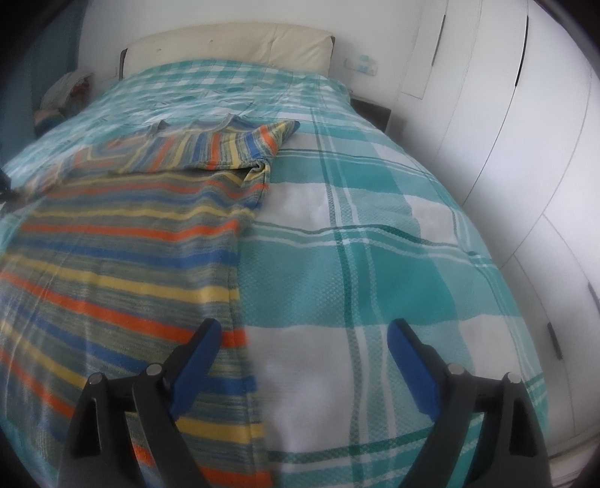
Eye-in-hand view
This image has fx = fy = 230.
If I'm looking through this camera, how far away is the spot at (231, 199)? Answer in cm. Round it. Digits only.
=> 20
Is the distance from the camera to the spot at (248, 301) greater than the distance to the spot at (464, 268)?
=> No
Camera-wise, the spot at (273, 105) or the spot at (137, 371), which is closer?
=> spot at (137, 371)
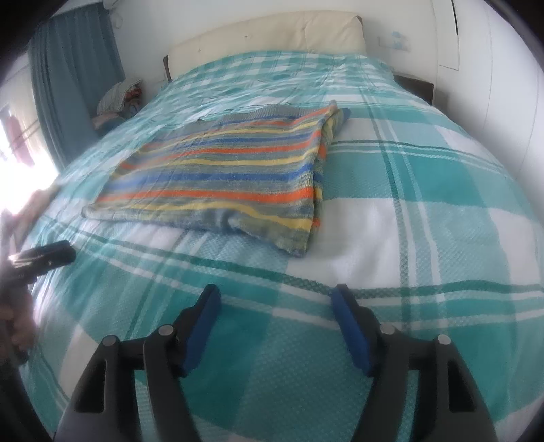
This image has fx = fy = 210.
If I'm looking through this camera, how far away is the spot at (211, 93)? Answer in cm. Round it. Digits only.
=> 82
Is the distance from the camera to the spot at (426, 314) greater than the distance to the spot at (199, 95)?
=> No
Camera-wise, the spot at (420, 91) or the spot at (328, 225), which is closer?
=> spot at (328, 225)
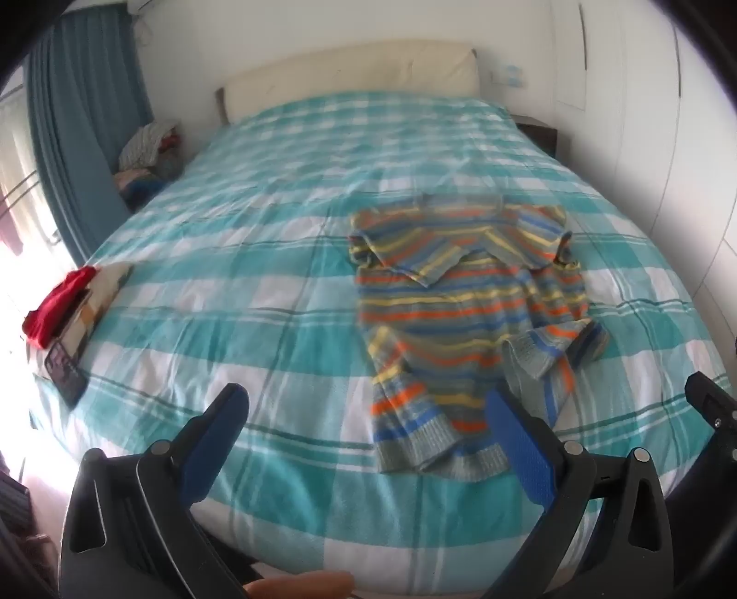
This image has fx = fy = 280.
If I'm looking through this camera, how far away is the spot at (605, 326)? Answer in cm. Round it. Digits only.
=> 28
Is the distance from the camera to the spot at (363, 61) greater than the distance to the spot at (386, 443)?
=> Yes
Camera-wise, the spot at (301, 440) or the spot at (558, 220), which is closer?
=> spot at (301, 440)
